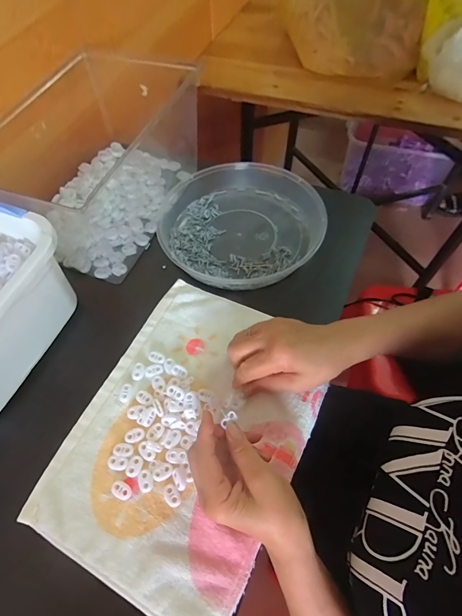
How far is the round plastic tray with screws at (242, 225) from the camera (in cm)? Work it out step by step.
Edges: (157, 225), (327, 225)
Actual size ≈ 24.9 cm
Apparent size = 327 − 157 = 170 px
Focal length ≈ 330 px
Depth = focal length × actual size / apparent size = 330 × 24.9 / 170 = 48.3 cm
